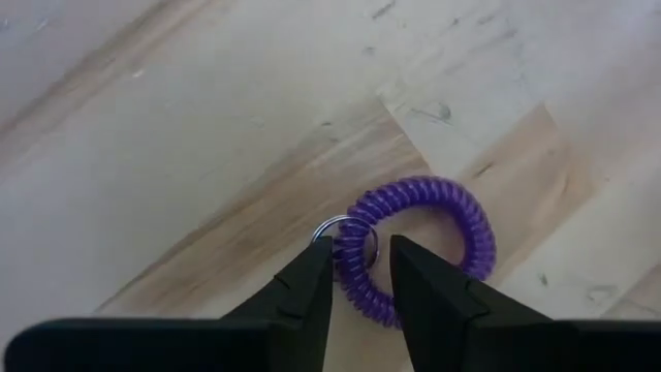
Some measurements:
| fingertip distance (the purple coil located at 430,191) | 28 millimetres. |
